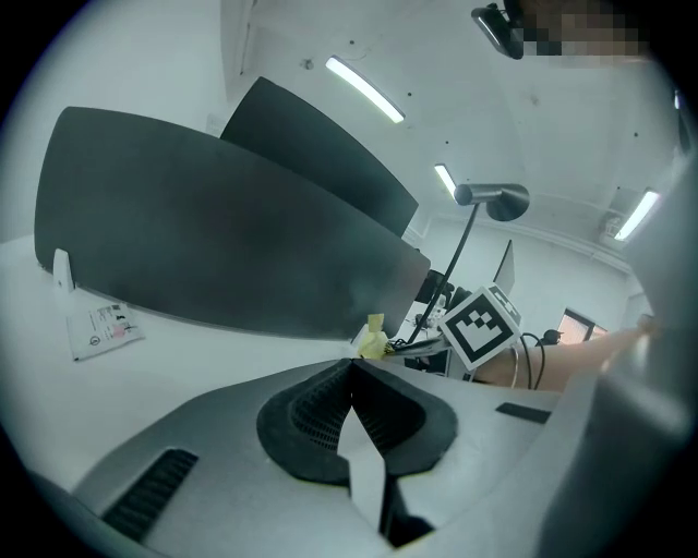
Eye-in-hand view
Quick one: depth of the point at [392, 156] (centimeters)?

306.0cm

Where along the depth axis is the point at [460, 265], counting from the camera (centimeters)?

342.8cm

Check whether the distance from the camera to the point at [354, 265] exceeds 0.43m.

no

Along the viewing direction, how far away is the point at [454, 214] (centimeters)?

368.2cm

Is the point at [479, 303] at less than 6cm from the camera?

no

